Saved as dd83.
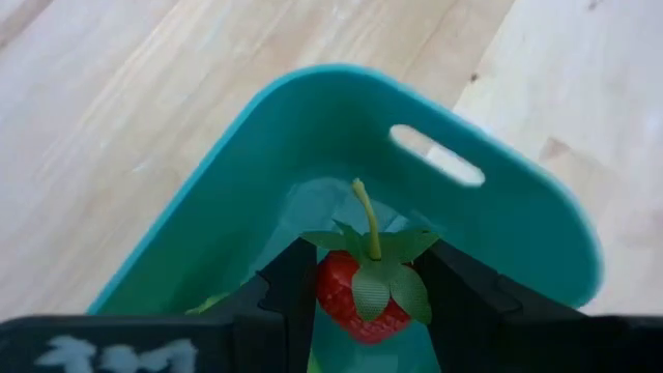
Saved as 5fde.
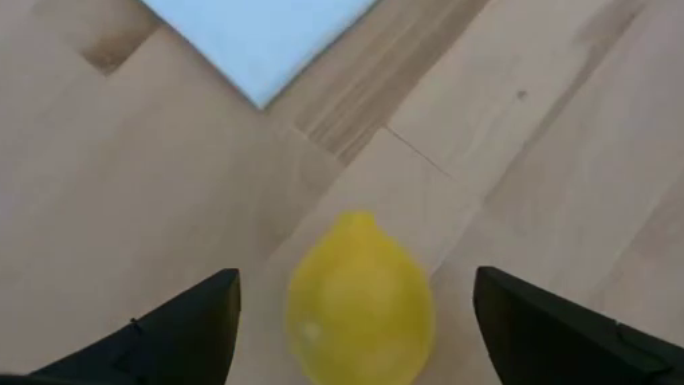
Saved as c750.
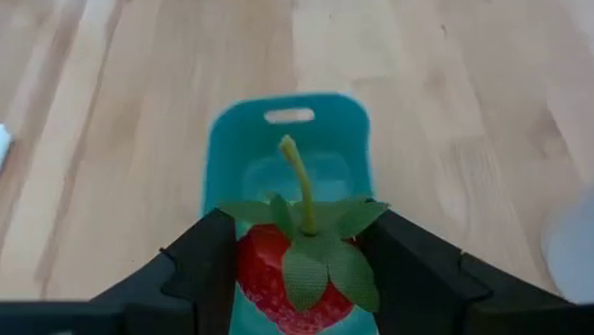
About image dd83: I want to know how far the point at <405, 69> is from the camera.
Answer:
About 16.2 cm.
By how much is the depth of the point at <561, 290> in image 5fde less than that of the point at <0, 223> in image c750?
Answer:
15.8 cm.
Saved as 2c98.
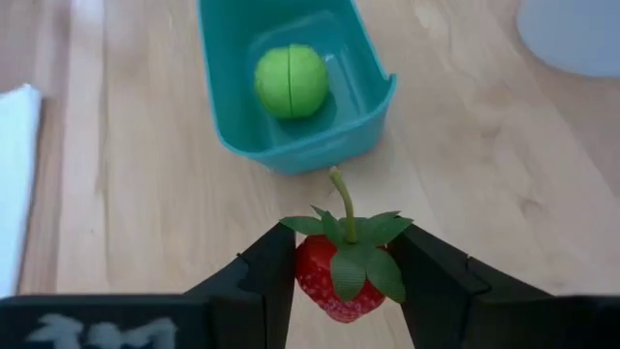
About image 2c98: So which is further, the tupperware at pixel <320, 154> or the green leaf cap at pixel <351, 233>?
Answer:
The tupperware.
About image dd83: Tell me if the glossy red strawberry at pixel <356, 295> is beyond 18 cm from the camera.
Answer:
No.
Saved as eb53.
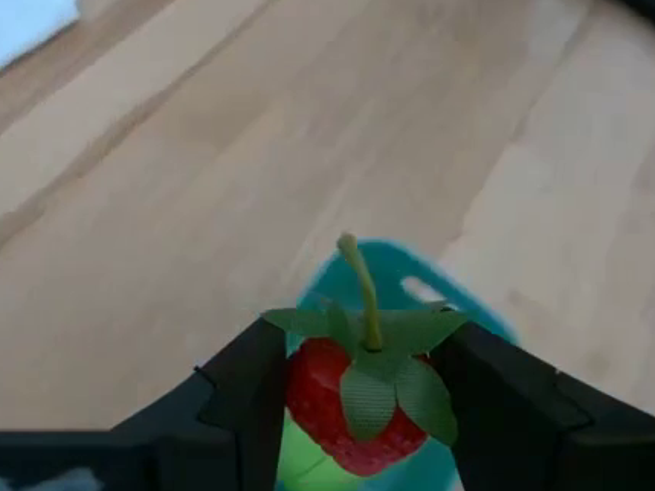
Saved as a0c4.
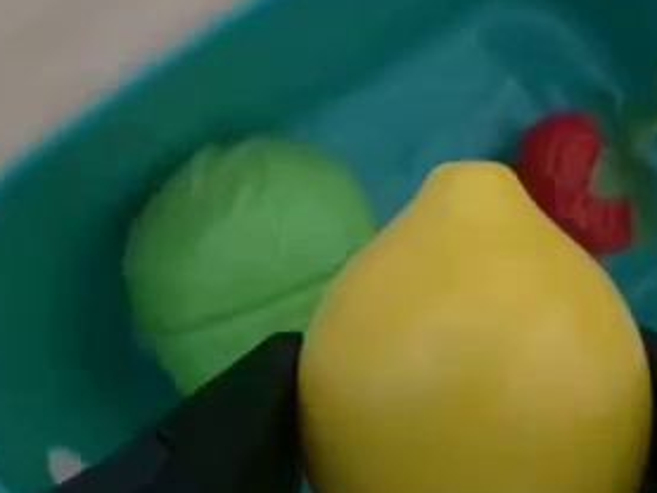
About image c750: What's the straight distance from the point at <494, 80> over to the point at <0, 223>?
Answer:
About 41.4 cm.
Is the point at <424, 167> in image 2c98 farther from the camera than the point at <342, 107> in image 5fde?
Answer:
Yes.
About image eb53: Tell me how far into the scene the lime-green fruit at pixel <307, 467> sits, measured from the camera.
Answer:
About 20.4 cm.
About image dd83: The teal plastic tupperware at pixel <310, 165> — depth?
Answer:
About 13.7 cm.
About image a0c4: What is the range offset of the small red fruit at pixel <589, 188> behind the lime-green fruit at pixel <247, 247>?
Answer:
About 2.3 cm.
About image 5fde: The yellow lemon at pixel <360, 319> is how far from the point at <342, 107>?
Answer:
About 8.4 cm.
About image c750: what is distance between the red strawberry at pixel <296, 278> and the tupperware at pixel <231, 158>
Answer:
About 20.4 cm.
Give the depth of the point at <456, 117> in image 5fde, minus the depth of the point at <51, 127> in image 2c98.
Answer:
-13.5 cm.
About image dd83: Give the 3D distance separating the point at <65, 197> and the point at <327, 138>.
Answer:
About 11.1 cm.
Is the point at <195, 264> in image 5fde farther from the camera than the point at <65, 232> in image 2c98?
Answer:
No.
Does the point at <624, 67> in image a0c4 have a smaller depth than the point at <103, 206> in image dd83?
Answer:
No.
